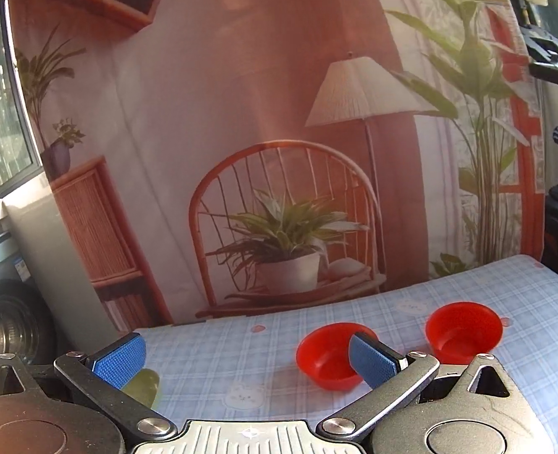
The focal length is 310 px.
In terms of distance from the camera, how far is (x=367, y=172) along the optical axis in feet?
2.070

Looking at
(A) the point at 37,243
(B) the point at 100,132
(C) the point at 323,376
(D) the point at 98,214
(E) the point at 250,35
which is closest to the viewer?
(C) the point at 323,376

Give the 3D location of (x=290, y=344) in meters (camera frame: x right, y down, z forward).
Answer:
(0.023, 0.201, 0.517)

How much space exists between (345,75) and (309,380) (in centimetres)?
54.9

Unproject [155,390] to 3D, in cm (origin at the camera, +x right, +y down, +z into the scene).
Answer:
(-19.7, 26.2, 43.1)

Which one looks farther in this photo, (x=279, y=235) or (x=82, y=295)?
(x=82, y=295)

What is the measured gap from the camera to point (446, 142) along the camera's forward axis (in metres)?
0.601

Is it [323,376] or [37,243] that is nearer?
[323,376]

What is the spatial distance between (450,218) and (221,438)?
739 millimetres

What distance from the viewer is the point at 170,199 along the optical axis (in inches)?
25.82

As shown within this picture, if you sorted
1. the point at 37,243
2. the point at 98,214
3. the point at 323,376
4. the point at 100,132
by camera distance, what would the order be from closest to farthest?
the point at 323,376 → the point at 100,132 → the point at 98,214 → the point at 37,243

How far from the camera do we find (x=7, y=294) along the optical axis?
0.940 metres

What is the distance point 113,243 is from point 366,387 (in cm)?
63.5

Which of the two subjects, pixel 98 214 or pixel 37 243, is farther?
pixel 37 243

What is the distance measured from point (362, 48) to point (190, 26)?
34.4 cm

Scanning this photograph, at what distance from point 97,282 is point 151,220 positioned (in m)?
0.256

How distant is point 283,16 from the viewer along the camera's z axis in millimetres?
525

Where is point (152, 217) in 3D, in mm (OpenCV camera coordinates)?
(-283, -24, 671)

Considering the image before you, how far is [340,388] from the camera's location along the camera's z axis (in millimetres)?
381

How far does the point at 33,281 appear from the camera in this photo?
114.0cm

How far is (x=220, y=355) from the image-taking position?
0.527 metres

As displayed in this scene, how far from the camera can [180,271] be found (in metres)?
0.716

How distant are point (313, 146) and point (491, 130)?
43.1 cm
